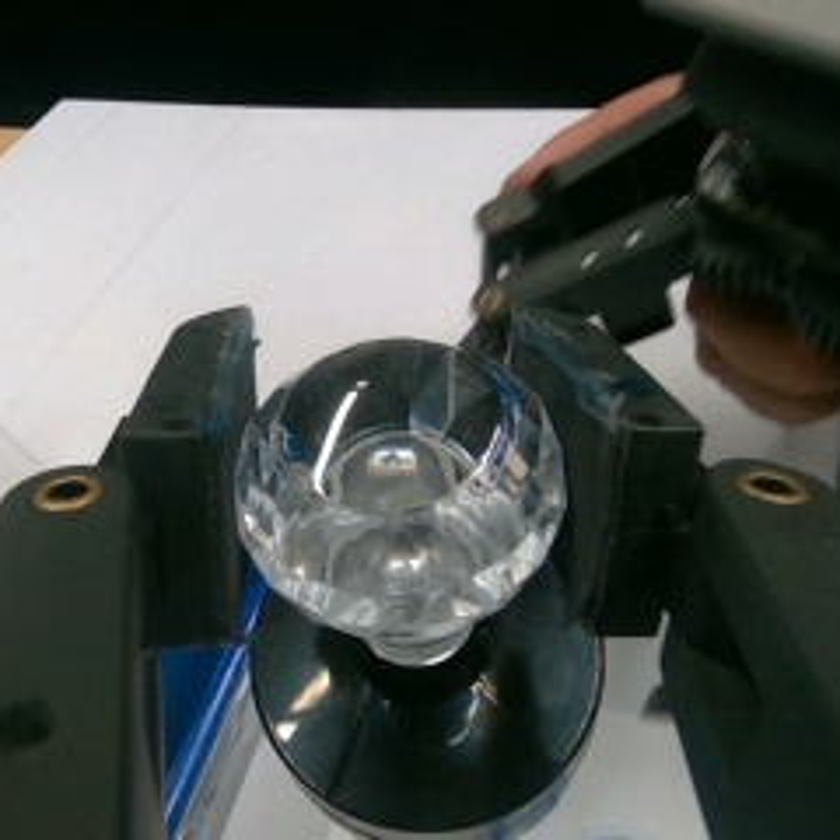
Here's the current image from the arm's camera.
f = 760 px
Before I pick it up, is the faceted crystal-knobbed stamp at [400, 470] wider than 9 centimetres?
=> No.
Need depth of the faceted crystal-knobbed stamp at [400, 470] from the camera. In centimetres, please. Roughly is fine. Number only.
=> 9
